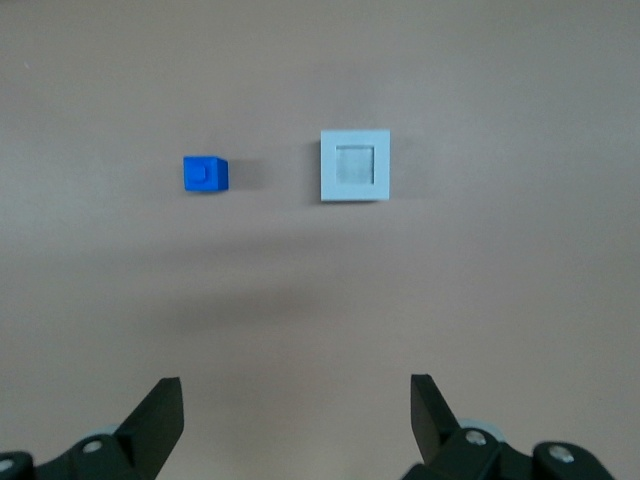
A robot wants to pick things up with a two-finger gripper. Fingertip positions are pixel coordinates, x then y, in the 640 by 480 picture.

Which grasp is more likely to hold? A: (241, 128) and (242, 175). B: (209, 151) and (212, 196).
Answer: B

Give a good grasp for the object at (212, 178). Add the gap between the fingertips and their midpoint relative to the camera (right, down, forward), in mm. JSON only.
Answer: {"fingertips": [[180, 183], [234, 164]], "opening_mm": 81, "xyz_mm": [-164, -93, 539]}

